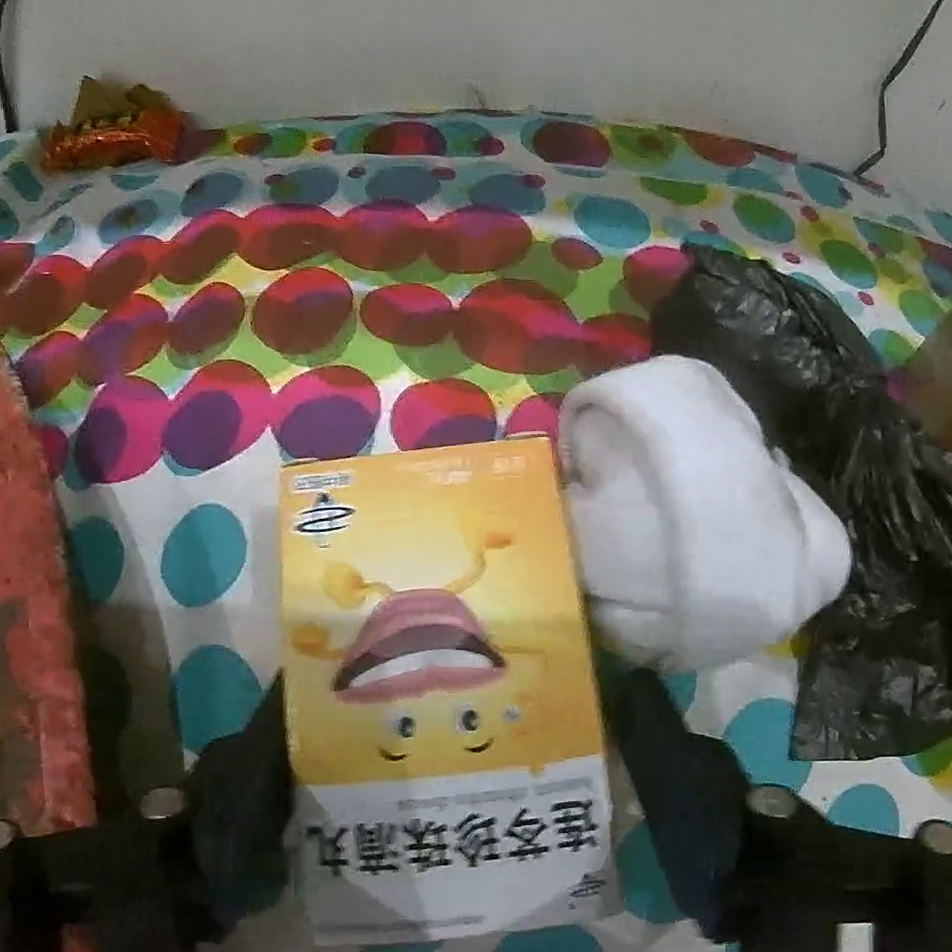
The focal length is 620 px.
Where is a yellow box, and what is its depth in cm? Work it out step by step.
Position in the image: (446, 744)
Edges: (287, 708), (593, 676)
Apparent size = sqrt((593 - 287)**2 + (708 - 676)**2) = 308 px
Actual size ~ 5.0 cm
Depth = focal length * actual size / apparent size = 620 * 5.0 / 308 = 10.1 cm
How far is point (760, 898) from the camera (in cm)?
5.9
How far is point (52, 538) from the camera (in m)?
0.096
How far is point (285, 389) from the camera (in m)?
0.151
